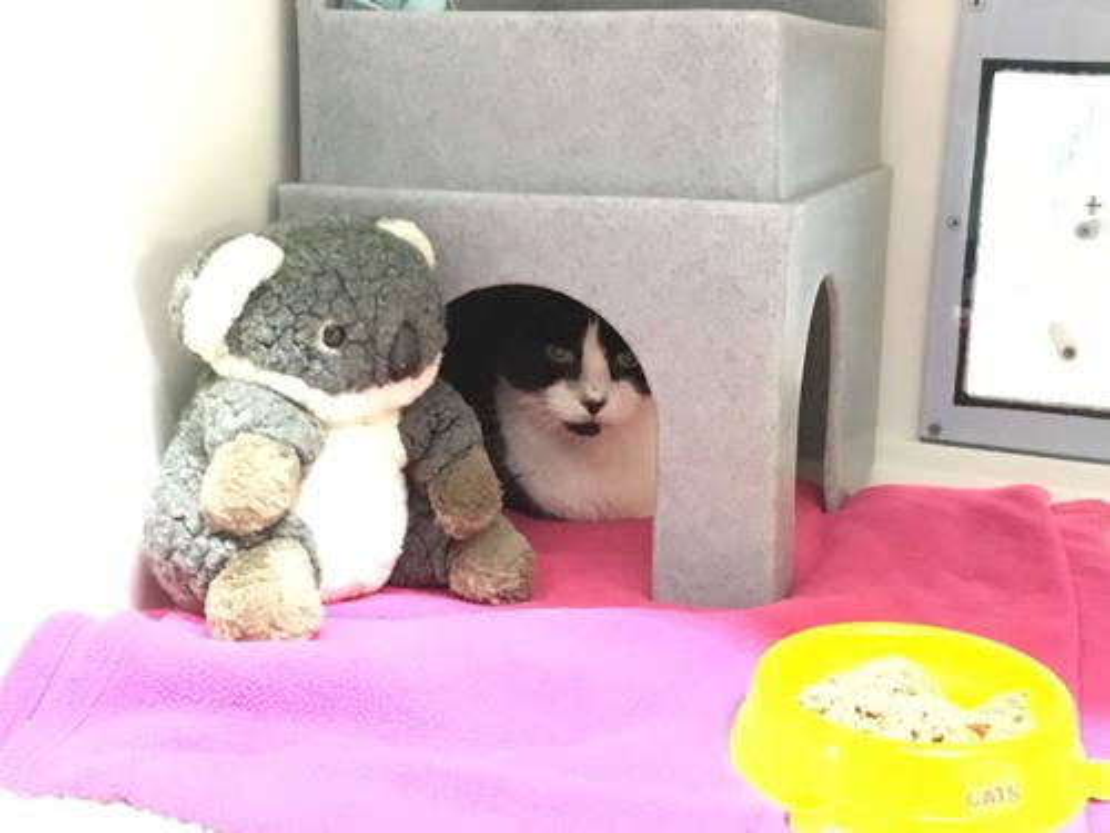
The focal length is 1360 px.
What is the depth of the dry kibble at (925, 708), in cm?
91.9
